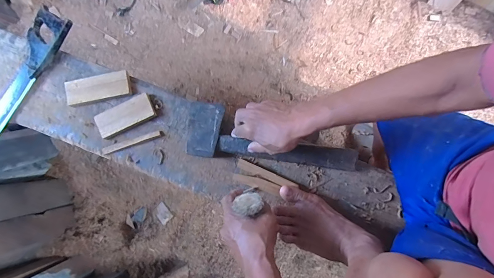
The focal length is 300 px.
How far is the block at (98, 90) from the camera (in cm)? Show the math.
Opposite edges: (65, 94), (129, 81)
Real size ≈ 14.5 cm
Size in pixels = √((129 - 65)² + (94 - 81)²) = 65 px
Depth = focal length · real size / size in pixels = 300 · 14.5 / 65 = 66.9 cm
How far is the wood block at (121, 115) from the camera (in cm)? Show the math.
Opposite edges: (97, 128), (152, 103)
Real size ≈ 13.0 cm
Size in pixels = √((152 - 97)² + (128 - 103)²) = 60 px
Depth = focal length · real size / size in pixels = 300 · 13.0 / 60 = 65.0 cm
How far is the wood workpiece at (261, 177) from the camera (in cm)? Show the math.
Opposite edges: (237, 160), (298, 187)
Real size ≈ 13.2 cm
Size in pixels = √((298 - 237)² + (187 - 160)²) = 67 px
Depth = focal length · real size / size in pixels = 300 · 13.2 / 67 = 59.1 cm
